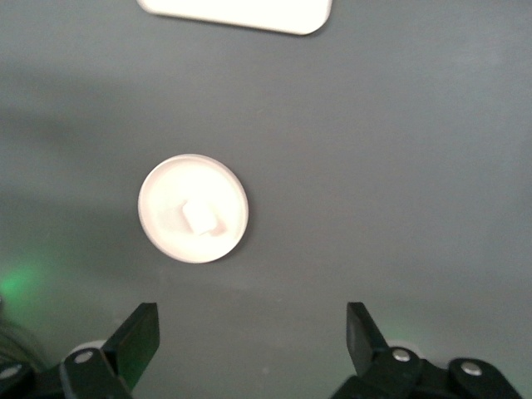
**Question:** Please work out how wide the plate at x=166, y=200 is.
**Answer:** Around 20.2 cm.

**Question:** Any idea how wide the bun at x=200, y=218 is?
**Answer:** Around 4.6 cm.

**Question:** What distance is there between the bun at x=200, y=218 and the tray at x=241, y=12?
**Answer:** Around 34.5 cm.

